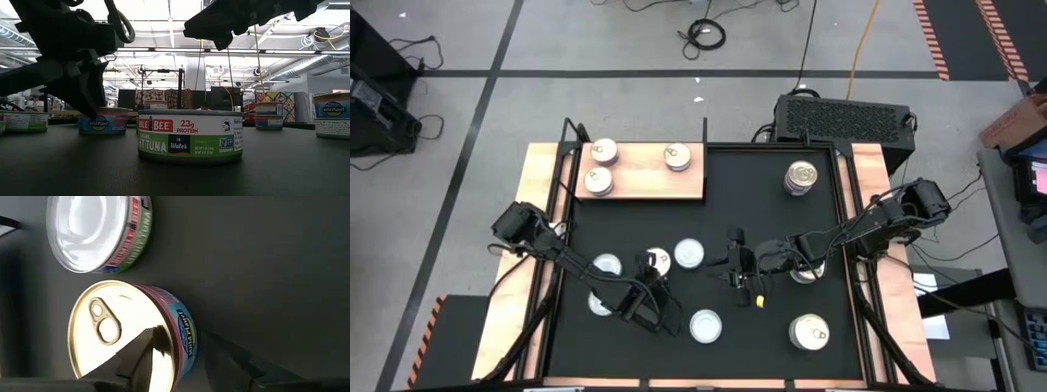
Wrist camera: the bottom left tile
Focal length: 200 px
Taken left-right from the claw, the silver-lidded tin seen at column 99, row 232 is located 5.1cm left.
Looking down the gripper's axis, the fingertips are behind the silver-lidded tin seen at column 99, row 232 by 4.9cm.
